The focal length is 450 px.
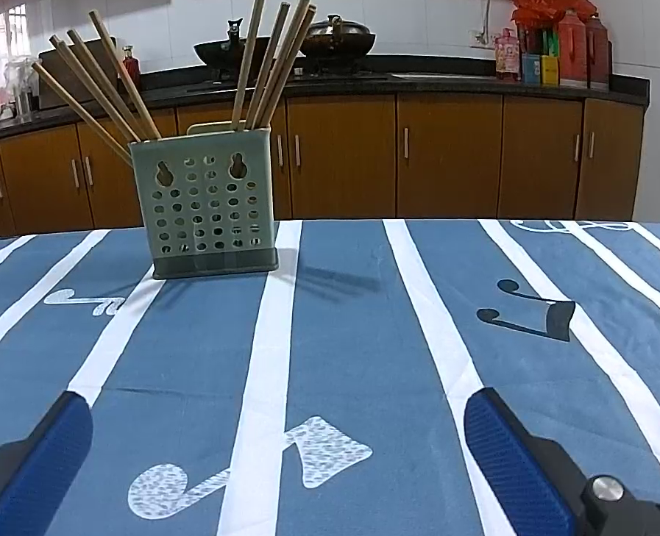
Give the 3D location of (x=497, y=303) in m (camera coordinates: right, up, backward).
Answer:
(0.151, -0.031, -0.386)

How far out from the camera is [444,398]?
0.907ft

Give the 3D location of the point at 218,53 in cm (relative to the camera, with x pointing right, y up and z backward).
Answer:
(-39.5, 80.0, -150.9)

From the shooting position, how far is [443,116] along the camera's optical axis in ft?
4.935

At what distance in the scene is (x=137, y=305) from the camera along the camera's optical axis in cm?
38.7

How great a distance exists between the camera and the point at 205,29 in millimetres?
1777

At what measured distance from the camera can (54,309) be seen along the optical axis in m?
0.378

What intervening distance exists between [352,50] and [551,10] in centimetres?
99.6

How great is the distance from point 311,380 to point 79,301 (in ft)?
0.836

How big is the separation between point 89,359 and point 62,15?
2.146 metres

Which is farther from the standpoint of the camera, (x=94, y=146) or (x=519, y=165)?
(x=519, y=165)

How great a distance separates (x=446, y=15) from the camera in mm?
1847

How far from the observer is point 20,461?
0.067 meters

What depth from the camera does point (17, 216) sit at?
1.470m

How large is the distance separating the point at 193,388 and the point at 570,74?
2.028 m

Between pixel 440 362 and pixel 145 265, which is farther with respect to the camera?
pixel 145 265

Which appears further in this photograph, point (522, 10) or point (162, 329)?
point (522, 10)

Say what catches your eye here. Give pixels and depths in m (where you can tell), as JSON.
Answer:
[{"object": "blue striped tablecloth", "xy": [356, 342], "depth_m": 0.337}, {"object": "kitchen counter", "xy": [464, 73]}]
